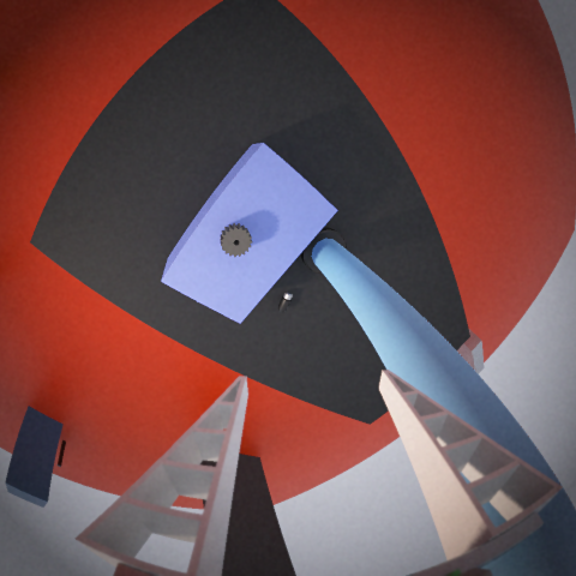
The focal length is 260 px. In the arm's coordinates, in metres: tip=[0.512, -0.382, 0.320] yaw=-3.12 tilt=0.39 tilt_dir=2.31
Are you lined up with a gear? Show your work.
Gear: pixel (235, 234)
Spot straight below the gripper: (244, 233)
Gap right in the picture ≈ -0.011 m
Gap up in the picture ≈ 0.000 m
Picture right, in the arm's axes = (cos(yaw), sin(yaw)) = (cos(-3.12), sin(-3.12)) = (-1.000, -0.022)
Picture up, in the arm's axes = (-sin(yaw), cos(yaw)) = (0.022, -1.000)
Move = gap right × picture right + gap up × picture up = -0.011 × (-1.000, -0.022) + 0.000 × (0.022, -1.000) = (0.011, 0.000) m
Target = tip + move = (0.512, -0.382) + (0.011, 0.000) = (0.523, -0.382) m
Distance to move = √(0.011² + 0.000²) = 0.011 m
Lined up (within 0.02 m)? 0.011 < 0.02, so yes
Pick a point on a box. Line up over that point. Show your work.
Box: pixel (271, 225)
Spot straight below the gripper: (244, 233)
Gap right in the picture ≈ 0.041 m
Gap up in the picture ≈ 0.000 m
Picture right, in the arm's axes = (cos(yaw), sin(yaw)) = (cos(-3.12), sin(-3.12)) = (-1.000, -0.022)
Picture up, in the arm's axes = (-sin(yaw), cos(yaw)) = (0.022, -1.000)
Move = gap right × picture right + gap up × picture up = 0.041 × (-1.000, -0.022) + 0.000 × (0.022, -1.000) = (-0.041, -0.001) m
Target = tip + move = (0.512, -0.382) + (-0.041, -0.001) = (0.471, -0.383) m
Distance to move = √((-0.041)² + (-0.001)²) = 0.041 m
Already lined up (within 0.02 m)? 0.041 ≥ 0.02, so no
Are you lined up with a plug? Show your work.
Plug: pixel (285, 301)
Spot straight below the gripper: (244, 233)
Gap right in the picture ≈ 0.077 m
Gap up in the picture ≈ -0.182 m
Picture right, in the arm's axes = (cos(yaw), sin(yaw)) = (cos(-3.12), sin(-3.12)) = (-1.000, -0.022)
Picture up, in the arm's axes = (-sin(yaw), cos(yaw)) = (0.022, -1.000)
Move = gap right × picture right + gap up × picture up = 0.077 × (-1.000, -0.022) + (-0.182) × (0.022, -1.000) = (-0.081, 0.180) m
Target = tip + move = (0.512, -0.382) + (-0.081, 0.180) = (0.431, -0.202) m
Distance to move = √((-0.081)² + 0.180²) = 0.197 m
Lined up (within 0.02 m)? 0.197 ≥ 0.02, so no
